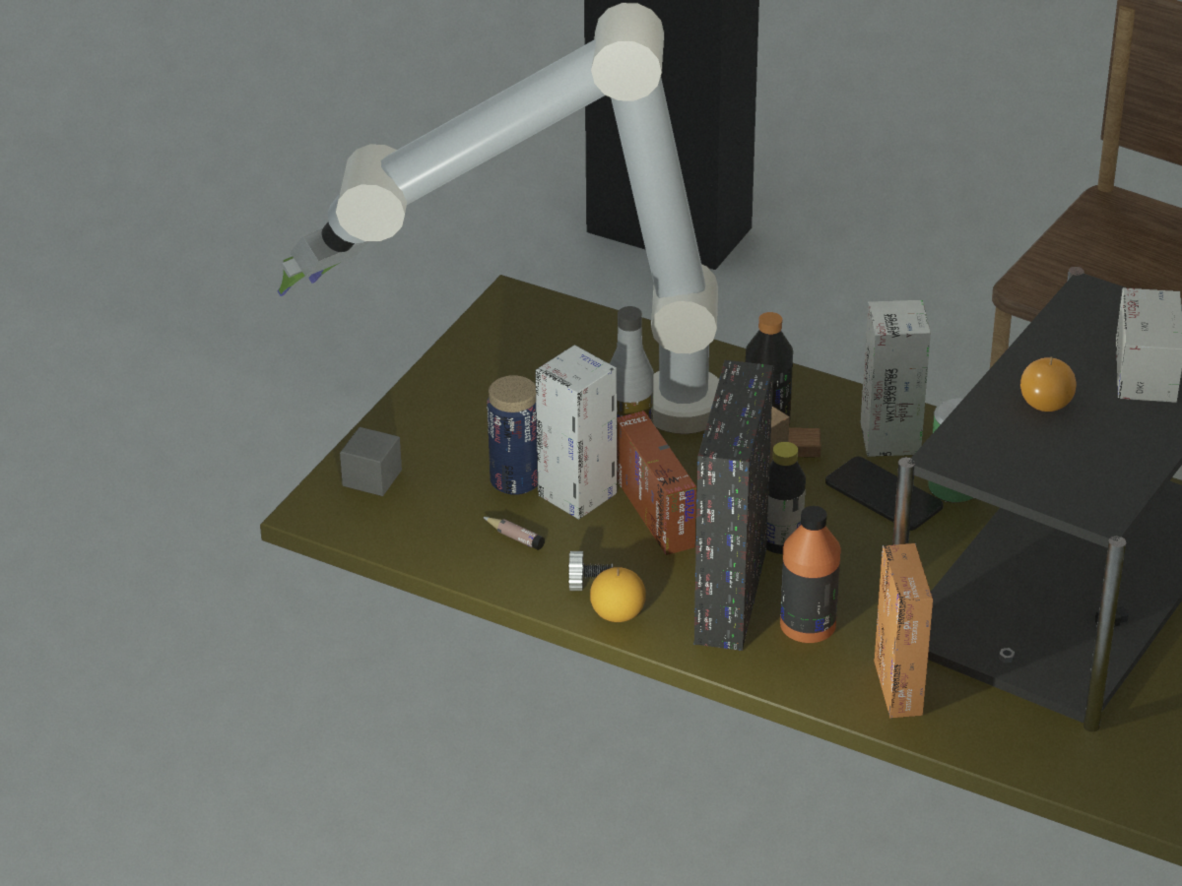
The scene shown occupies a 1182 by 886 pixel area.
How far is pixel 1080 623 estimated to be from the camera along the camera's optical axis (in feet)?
11.106

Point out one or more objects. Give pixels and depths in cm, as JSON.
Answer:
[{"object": "bottle", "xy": [784, 496], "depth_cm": 345.3}]

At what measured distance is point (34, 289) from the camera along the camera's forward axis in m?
5.571

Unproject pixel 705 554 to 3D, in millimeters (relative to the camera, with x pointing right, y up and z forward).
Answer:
(133, -129, 3291)

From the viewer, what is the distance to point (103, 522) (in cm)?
501.3

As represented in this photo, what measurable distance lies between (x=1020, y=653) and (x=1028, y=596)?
10.3 cm

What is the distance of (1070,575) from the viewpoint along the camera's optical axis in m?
3.454

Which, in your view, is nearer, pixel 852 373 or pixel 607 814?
pixel 607 814

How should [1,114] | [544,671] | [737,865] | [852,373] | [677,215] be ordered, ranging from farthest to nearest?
[1,114] > [852,373] > [544,671] > [737,865] > [677,215]

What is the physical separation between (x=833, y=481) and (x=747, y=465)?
43.1 cm

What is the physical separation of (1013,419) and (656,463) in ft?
1.531

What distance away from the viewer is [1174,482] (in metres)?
3.591

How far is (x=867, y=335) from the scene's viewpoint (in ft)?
11.863

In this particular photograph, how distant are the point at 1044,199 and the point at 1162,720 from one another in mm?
2661

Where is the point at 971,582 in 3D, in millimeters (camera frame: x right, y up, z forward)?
(461, -169, 3445)

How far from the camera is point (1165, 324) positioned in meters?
3.278

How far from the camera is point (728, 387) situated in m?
3.303

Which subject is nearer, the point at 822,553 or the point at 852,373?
the point at 822,553
